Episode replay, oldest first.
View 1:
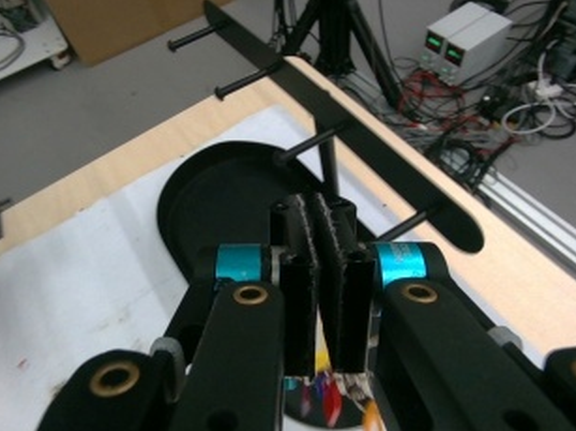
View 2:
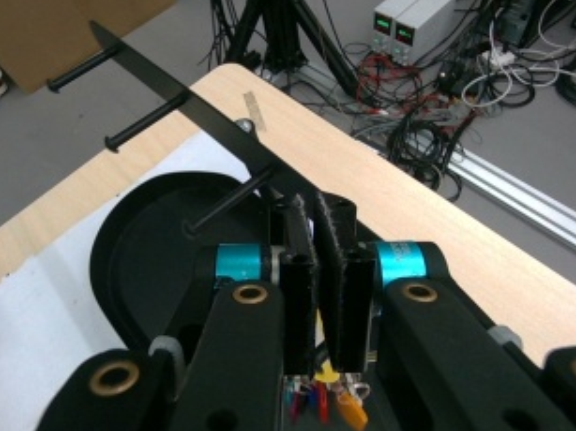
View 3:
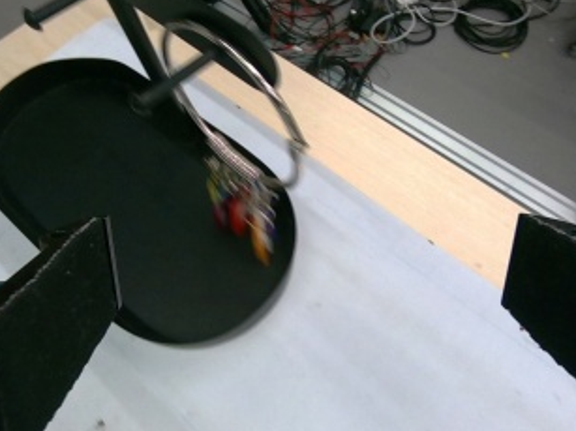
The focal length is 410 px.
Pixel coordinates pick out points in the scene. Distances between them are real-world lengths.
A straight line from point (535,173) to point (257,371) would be 103.0 centimeters long.
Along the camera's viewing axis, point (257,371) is 27.2 centimeters out.
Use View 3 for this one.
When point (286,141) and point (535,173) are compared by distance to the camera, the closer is point (286,141).
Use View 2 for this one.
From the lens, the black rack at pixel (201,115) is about 18.4 centimeters away.
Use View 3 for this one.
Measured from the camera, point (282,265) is 28.6 centimeters away.
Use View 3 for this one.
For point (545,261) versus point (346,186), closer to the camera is point (545,261).
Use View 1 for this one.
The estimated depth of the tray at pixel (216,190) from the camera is 43.4 centimeters.
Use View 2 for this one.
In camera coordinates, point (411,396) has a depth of 6.7 centimeters.
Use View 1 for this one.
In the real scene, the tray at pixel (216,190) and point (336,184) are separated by 15.4 centimeters, point to point.
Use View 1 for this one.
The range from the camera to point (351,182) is 42.6 centimeters.
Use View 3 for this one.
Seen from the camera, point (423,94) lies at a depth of 115.7 centimeters.
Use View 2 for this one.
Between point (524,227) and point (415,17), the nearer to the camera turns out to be point (524,227).
